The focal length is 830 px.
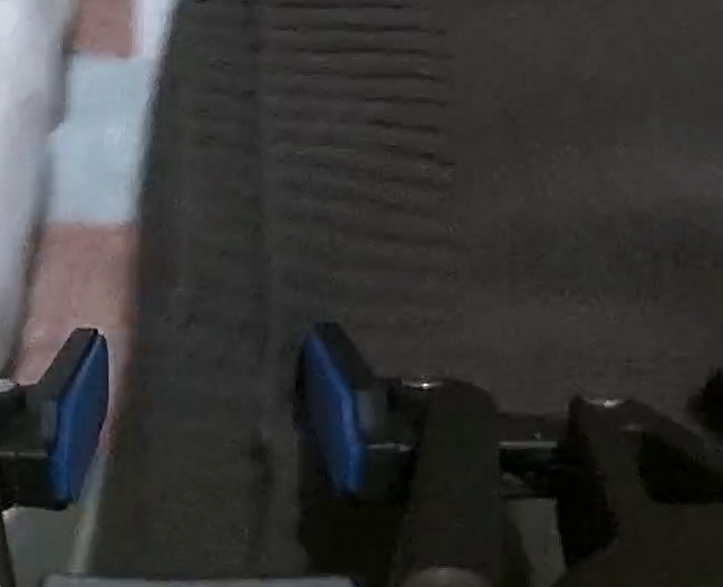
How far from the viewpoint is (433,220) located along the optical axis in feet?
0.565

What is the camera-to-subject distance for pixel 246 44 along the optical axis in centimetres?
18.1

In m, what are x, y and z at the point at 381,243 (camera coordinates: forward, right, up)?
(0.166, 0.004, 0.010)

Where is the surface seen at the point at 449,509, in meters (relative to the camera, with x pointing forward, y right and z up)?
(0.079, 0.009, -0.021)

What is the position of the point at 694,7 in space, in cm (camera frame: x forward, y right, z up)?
(22.6, 10.2, 7.9)

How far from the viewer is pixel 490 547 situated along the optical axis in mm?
73

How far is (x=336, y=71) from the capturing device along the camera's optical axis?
7.17 inches

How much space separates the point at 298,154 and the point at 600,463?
0.338ft

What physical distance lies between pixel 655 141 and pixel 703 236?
28 mm

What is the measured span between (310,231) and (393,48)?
0.055 metres

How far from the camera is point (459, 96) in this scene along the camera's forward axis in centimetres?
18.8

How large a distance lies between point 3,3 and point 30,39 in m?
0.013

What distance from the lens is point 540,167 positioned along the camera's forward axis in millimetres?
186

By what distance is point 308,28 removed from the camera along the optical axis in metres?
0.186

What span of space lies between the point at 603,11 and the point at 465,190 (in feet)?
0.258

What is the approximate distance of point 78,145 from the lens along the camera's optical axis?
0.218 meters

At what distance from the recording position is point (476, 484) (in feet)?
0.273
